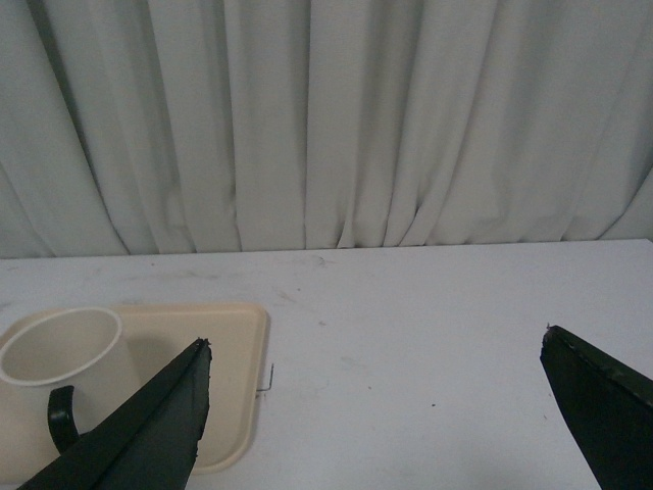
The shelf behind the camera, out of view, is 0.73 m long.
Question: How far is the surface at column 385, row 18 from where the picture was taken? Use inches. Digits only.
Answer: 18.2

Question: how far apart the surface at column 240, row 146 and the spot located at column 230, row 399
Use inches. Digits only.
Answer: 11.9

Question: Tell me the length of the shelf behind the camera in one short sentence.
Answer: The shelf behind the camera is 0.73 m long.

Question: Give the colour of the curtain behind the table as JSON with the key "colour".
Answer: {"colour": "light grey"}

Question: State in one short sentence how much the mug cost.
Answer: I can't tell the mug's price from a photo.

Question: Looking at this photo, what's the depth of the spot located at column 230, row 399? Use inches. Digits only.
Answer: 15.7

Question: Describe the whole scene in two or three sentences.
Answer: A white table with a few small marks stands in front of a pale, pleated curtain. On the left, a white mug with a black handle sits on a beige tray. Dark gripper fingers reach in from the lower left and the right edge.

